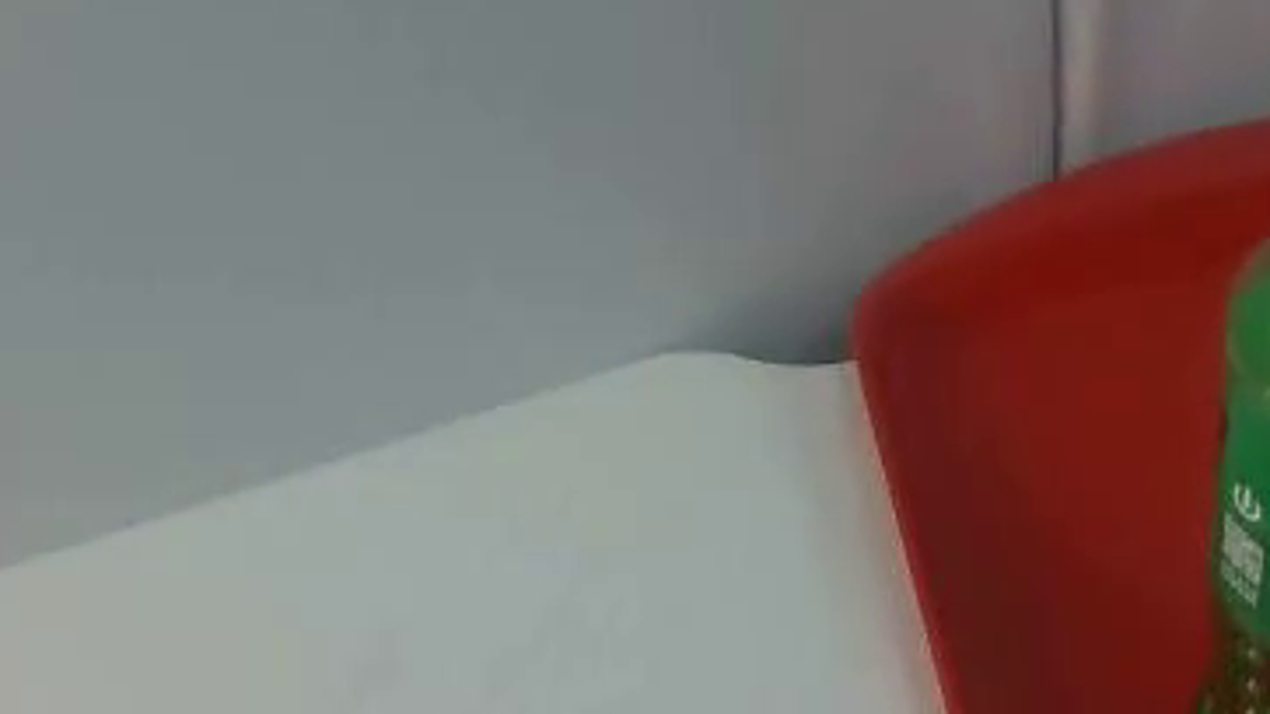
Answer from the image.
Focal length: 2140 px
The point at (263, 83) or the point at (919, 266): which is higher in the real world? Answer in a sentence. The point at (263, 83) is higher.
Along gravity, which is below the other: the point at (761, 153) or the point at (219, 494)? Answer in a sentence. It's the point at (219, 494).
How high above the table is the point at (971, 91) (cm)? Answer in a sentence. Its height is 6.7 centimeters.
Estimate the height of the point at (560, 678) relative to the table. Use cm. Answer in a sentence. It's 0.0 centimeters up.
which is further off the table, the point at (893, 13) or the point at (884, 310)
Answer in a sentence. The point at (893, 13) is higher.
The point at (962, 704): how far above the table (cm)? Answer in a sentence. It's 1.6 centimeters up.
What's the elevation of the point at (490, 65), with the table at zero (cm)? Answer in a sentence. It's 13.3 centimeters up.
